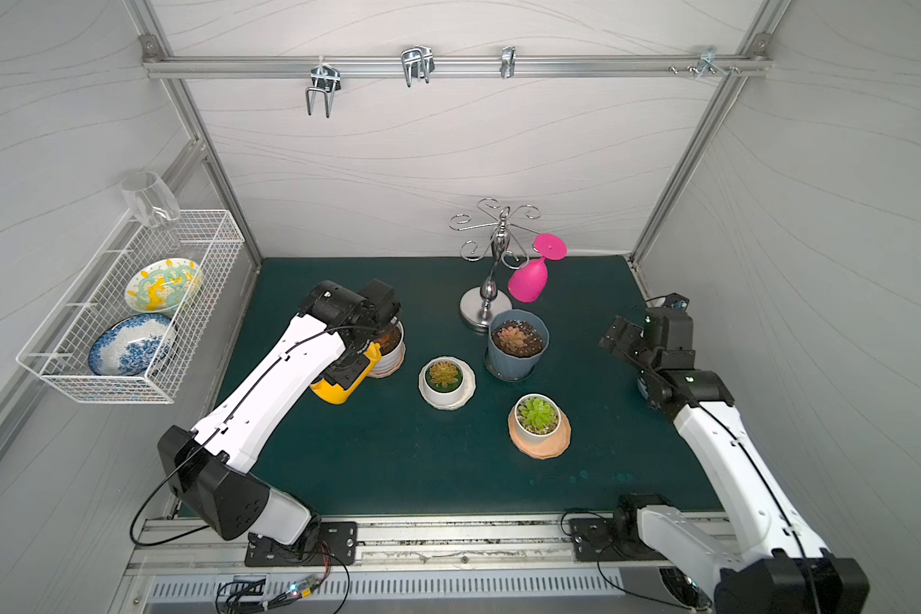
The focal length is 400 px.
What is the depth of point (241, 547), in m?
0.76
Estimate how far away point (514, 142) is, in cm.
98.3
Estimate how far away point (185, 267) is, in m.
0.71
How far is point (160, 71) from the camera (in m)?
0.80
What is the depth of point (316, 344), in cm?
47.4
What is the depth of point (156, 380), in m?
0.56
